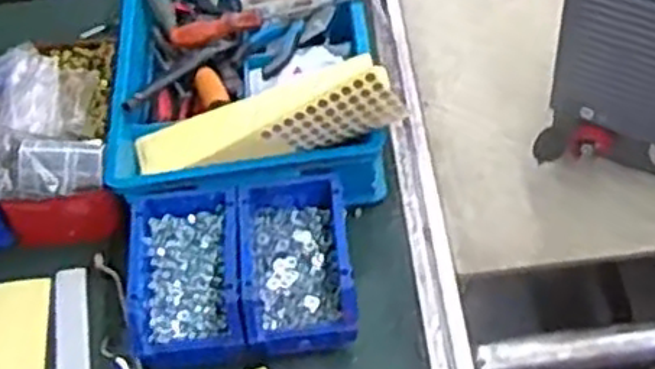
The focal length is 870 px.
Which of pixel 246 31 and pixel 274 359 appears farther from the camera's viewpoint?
pixel 246 31

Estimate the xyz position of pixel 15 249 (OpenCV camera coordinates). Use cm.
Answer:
(-32.5, 6.9, 92.2)

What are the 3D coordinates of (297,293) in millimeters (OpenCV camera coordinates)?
(-29, 104, 834)

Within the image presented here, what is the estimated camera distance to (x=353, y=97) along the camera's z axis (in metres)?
0.817

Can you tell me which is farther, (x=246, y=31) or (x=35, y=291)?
(x=246, y=31)

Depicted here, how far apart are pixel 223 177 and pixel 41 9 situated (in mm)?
484

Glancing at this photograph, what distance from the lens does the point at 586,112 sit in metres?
0.898

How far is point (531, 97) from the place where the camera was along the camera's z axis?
100.5 cm

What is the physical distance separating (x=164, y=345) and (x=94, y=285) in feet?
0.461

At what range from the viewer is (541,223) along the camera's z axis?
0.916m

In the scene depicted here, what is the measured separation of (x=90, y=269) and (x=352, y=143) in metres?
0.295

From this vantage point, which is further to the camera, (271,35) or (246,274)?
(271,35)

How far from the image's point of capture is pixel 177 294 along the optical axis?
0.836m

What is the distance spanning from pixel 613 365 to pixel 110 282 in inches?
20.19

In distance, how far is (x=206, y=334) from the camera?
81.2 centimetres

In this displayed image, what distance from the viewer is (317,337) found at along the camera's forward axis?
79.4cm

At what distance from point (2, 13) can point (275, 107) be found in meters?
0.452

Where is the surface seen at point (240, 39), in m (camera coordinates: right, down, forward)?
(-0.097, -0.163, 1.000)

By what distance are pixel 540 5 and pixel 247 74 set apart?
0.397 meters

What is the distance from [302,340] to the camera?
795mm

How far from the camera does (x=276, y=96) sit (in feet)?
3.154
